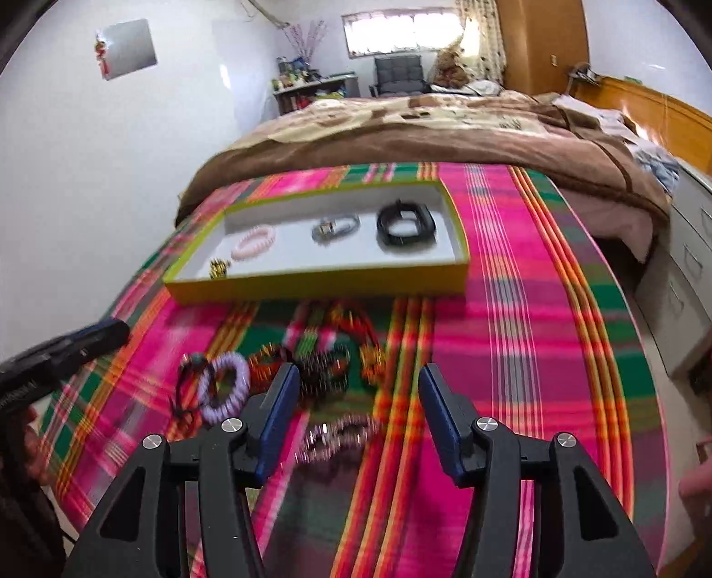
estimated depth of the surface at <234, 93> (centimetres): 169.2
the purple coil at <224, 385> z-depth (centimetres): 18.0
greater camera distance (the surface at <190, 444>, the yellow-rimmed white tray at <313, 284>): yellow-rimmed white tray at <313, 284>
